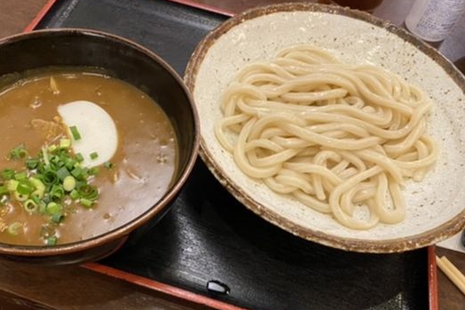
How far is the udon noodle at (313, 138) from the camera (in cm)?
40.4
